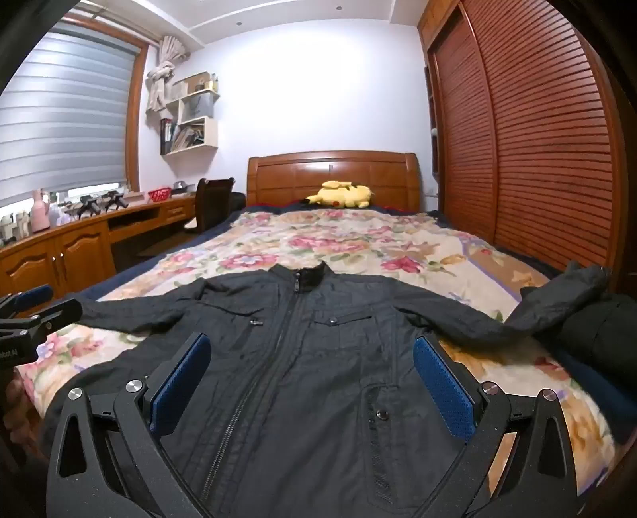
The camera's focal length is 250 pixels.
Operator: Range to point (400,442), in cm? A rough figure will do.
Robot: 19
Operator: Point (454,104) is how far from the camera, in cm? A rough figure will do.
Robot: 114
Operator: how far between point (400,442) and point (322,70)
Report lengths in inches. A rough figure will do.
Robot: 98
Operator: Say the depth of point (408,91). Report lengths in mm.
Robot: 1679
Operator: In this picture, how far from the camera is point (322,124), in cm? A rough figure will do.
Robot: 190
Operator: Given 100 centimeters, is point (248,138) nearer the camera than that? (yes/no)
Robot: No
